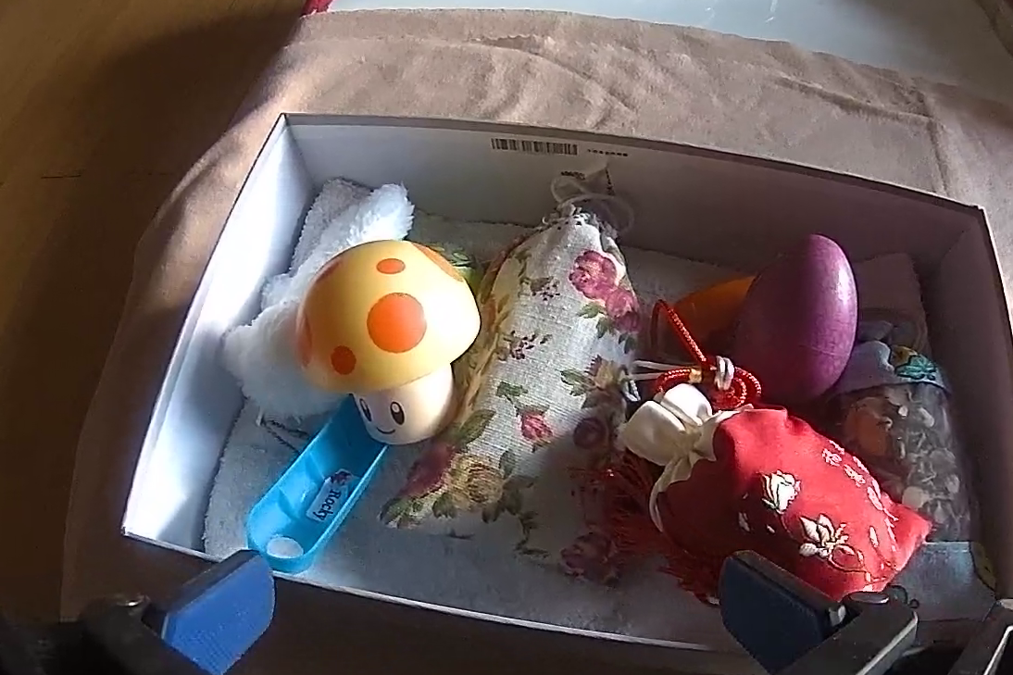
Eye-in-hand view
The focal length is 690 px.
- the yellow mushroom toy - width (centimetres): 6
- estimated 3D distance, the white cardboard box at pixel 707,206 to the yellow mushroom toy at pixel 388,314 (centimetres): 17
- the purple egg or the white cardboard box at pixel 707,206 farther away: white cardboard box
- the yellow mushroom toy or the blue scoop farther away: blue scoop
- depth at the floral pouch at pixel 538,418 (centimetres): 25
